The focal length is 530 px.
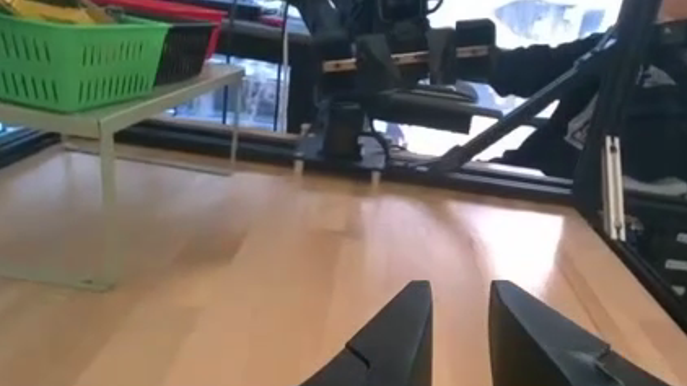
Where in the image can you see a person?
(661,140)

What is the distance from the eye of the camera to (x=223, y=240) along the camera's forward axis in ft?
1.712

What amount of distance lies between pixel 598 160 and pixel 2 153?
2.409ft

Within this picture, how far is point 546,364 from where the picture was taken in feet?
0.224

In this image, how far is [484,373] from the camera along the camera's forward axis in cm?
36.9

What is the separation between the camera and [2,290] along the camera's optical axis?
0.409 metres

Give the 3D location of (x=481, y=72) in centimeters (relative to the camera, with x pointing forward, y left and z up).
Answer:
(55.1, -14.7, 12.8)

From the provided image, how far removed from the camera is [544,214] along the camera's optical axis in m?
0.700

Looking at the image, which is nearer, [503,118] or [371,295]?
[371,295]

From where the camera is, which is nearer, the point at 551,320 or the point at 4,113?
the point at 551,320

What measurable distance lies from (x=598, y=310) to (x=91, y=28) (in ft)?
1.538

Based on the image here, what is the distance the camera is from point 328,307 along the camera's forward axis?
1.416 ft

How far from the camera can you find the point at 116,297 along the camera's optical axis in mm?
416

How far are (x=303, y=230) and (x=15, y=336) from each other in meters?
0.270

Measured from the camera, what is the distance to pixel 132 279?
1.452 ft

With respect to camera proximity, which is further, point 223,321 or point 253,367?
point 223,321

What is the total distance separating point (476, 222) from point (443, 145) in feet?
0.719

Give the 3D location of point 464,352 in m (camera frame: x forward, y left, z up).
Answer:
(0.390, -0.093, -0.122)
